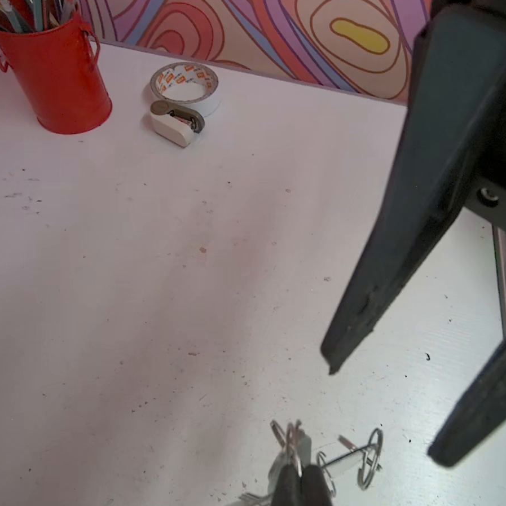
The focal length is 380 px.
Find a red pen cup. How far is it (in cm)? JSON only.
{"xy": [52, 58], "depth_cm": 41.1}
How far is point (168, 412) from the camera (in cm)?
32.0
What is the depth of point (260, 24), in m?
0.598
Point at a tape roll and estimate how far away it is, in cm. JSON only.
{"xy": [184, 84], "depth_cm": 53.5}
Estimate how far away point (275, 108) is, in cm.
54.2
